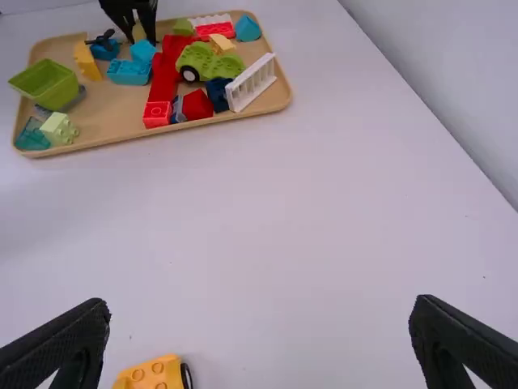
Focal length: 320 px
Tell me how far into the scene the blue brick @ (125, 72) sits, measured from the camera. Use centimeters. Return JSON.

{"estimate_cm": 46.5}

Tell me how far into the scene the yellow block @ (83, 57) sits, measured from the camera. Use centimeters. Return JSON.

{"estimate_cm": 46.3}

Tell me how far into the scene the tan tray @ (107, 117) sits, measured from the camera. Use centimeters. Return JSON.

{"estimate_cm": 44.1}

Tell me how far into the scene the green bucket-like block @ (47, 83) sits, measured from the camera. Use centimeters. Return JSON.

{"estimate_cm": 44.6}

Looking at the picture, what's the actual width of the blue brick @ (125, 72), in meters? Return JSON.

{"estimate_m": 0.036}

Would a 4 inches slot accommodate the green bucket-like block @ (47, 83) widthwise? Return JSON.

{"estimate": true}

